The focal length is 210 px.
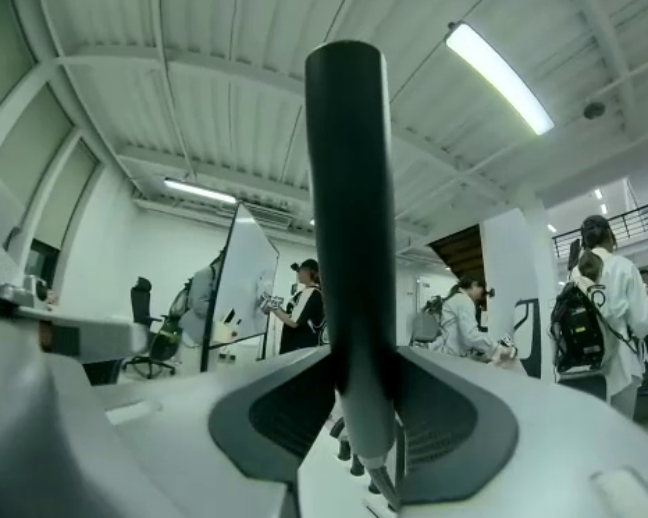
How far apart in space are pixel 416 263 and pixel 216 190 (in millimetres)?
4270

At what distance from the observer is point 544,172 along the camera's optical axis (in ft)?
4.94

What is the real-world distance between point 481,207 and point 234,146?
135.10 inches

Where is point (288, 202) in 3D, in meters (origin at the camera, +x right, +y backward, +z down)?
(-0.617, -3.526, -0.957)

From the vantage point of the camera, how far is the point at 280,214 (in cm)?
367.1

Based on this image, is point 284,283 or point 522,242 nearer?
point 522,242

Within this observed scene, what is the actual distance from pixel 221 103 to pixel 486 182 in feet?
10.18

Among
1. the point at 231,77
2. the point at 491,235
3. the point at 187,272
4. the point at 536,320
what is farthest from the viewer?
the point at 187,272

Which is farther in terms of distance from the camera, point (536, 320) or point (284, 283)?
point (284, 283)

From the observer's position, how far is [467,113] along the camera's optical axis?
1.32m

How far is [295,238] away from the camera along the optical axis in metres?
4.14

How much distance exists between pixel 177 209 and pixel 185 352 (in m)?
3.10

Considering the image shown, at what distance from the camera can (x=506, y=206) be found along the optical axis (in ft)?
6.80

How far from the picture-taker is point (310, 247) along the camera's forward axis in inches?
175.92

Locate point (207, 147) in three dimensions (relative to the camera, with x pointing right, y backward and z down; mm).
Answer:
(-1545, -2424, -1382)

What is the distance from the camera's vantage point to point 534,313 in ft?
5.88

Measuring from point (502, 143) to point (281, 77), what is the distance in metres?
2.21

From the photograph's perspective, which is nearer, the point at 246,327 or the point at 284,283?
the point at 246,327

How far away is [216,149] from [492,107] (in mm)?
3085

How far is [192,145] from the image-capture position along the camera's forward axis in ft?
7.81

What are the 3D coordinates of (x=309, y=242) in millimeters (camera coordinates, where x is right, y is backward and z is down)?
(-297, -4241, -333)

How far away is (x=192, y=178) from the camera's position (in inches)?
118.30

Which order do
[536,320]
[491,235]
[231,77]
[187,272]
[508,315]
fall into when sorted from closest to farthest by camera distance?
[231,77]
[536,320]
[508,315]
[491,235]
[187,272]
